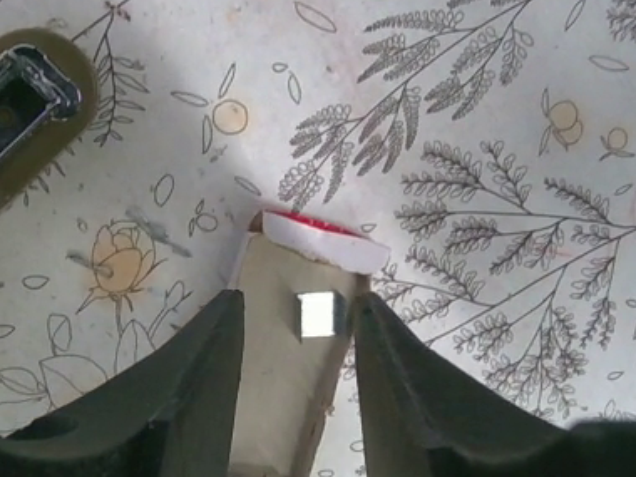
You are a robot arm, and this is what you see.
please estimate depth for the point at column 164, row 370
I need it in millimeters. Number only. 98
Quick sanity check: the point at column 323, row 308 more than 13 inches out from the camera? no
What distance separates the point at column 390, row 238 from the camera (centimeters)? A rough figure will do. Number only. 19
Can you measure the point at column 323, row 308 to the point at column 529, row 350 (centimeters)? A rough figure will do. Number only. 7
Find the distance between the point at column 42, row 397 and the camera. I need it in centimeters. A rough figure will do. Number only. 17
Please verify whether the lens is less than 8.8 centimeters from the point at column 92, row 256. no
